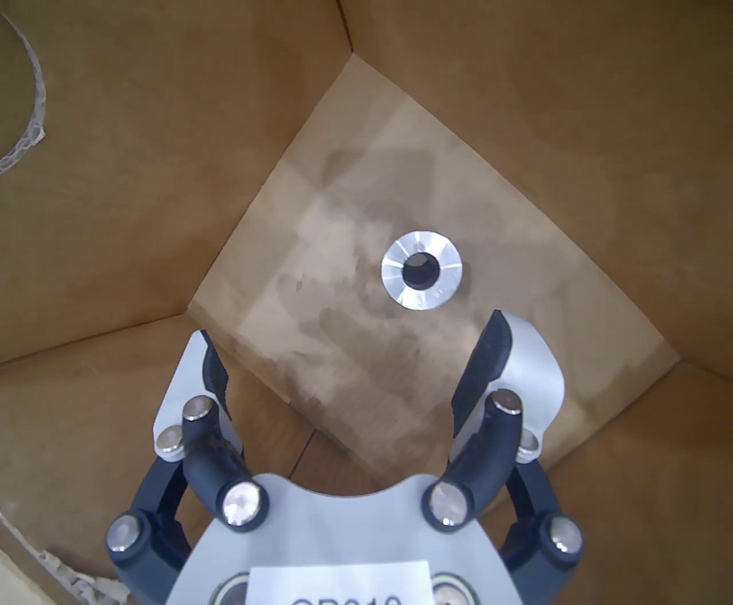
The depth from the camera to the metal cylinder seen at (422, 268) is 17 cm.
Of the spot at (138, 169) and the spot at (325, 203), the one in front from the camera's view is the spot at (138, 169).
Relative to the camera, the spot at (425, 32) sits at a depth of 10 cm.
